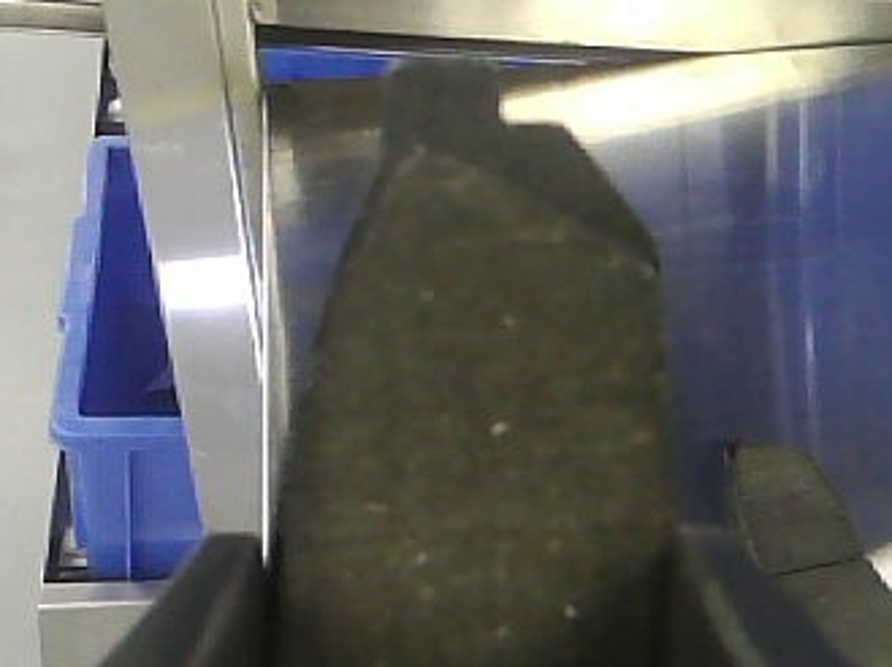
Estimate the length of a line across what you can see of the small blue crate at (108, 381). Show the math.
Physical size: about 26.2 cm
Edges: (78, 223), (146, 577)
Size in pixels = sqrt((146 - 78)^2 + (577 - 223)^2) = 360 px
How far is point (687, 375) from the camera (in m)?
0.475
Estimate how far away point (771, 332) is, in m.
0.494
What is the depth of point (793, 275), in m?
0.522
